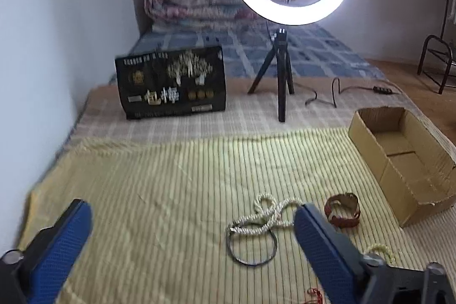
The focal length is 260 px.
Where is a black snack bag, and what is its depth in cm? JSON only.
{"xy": [176, 82], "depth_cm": 56.3}
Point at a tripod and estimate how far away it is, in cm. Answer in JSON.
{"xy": [279, 42], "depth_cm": 52.5}
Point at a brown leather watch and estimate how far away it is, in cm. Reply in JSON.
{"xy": [345, 199], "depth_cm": 35.1}
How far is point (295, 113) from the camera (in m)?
0.58
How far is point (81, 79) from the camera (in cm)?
64.0
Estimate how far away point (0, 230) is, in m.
0.31
